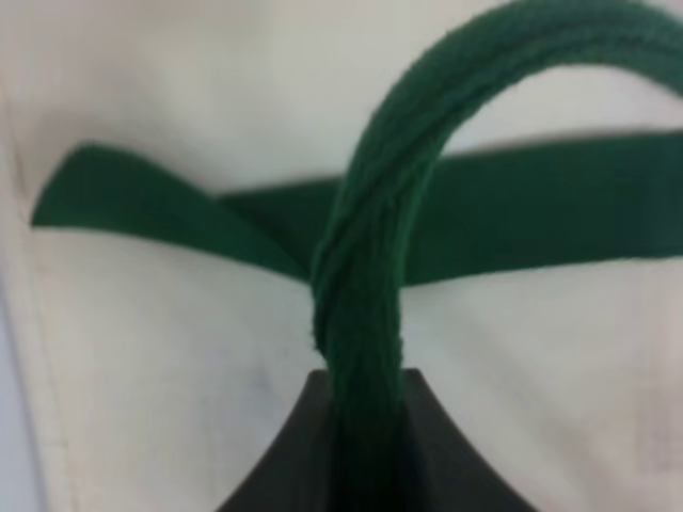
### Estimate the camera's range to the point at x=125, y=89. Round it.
20 centimeters

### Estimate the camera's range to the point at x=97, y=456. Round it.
23 centimeters

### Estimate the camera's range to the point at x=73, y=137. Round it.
20 centimeters

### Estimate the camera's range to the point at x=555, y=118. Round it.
20 centimeters

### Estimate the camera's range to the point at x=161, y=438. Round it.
23 centimeters

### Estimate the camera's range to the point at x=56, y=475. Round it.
24 centimeters

